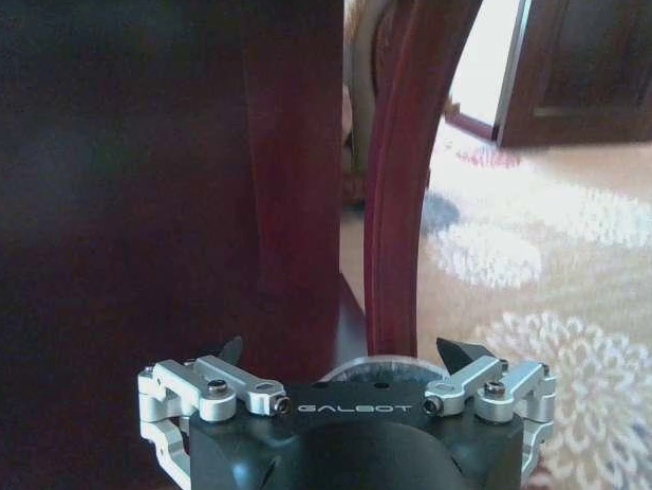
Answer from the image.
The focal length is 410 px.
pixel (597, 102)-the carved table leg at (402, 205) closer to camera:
The carved table leg at (402, 205)
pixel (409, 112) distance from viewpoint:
45.5 cm
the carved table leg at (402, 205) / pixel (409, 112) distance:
11.7 cm
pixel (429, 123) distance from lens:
46.9 cm
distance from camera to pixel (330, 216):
93.1 cm
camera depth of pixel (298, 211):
90.3 cm
